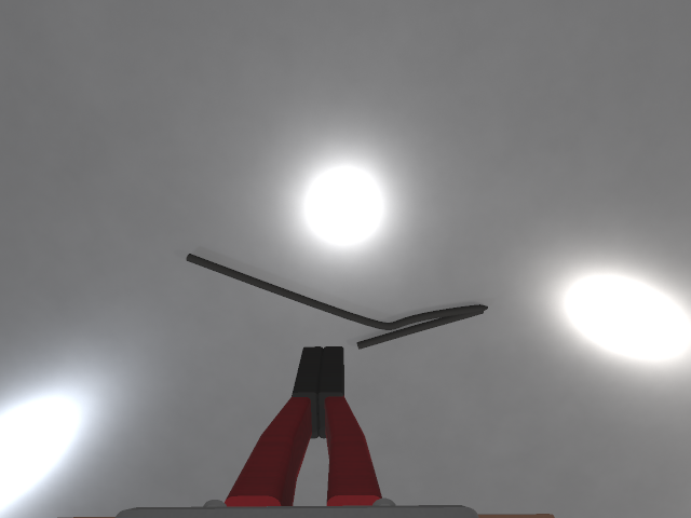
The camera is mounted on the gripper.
depth reading for point [242, 431] - 33 cm
point [179, 369] depth - 31 cm
depth at point [24, 222] - 28 cm
farther from lens, point [203, 68] or point [551, 367] - point [551, 367]
